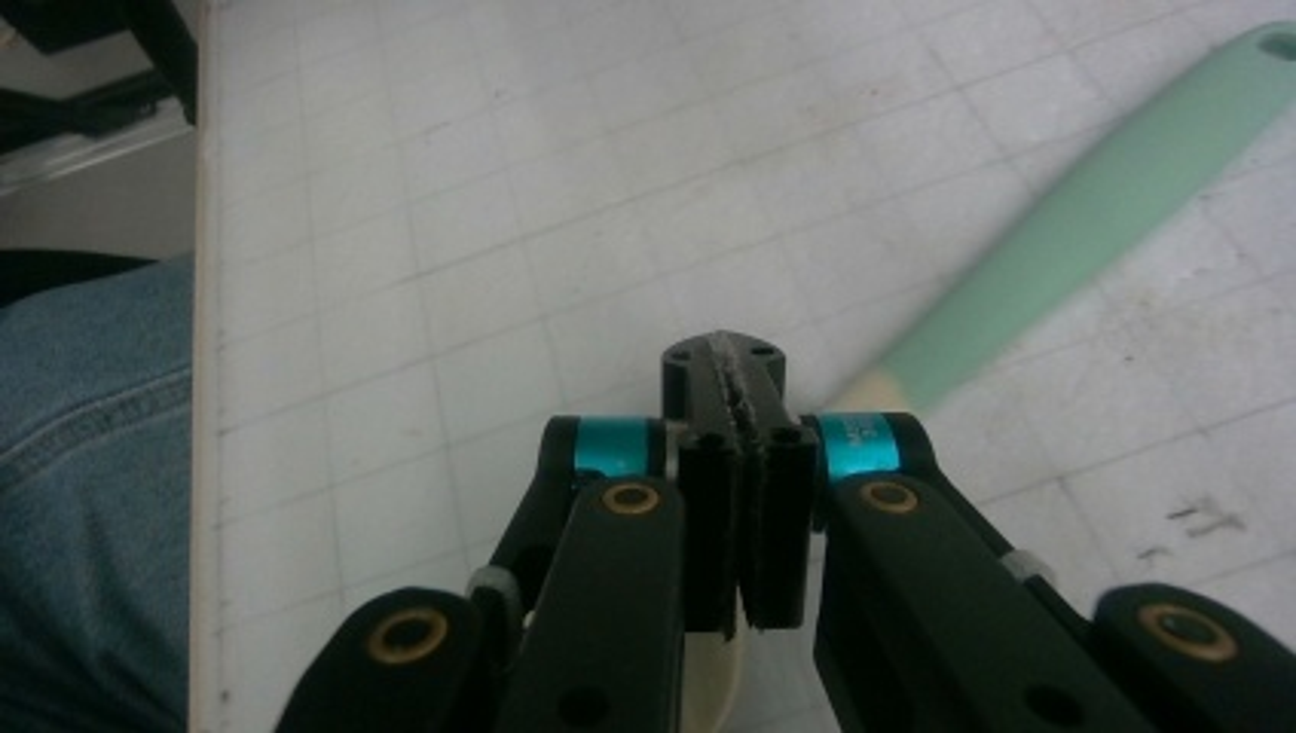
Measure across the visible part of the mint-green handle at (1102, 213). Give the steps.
Physical size ≈ 1.7 cm
Opposite edges: (1068, 173), (1129, 245)
Apparent size = √((1129 - 1068)² + (245 - 173)²) = 94 px
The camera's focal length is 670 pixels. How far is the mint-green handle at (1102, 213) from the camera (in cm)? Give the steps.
Distance from the camera = focal length · physical size / apparent size = 670 · 1.7 / 94 = 12.1 cm
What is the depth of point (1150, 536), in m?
0.098
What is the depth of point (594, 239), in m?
0.138
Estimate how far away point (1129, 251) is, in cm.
11.7
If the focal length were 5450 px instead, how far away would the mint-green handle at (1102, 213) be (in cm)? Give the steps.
Distance from the camera = focal length · physical size / apparent size = 5450 · 1.7 / 94 = 98.6 cm
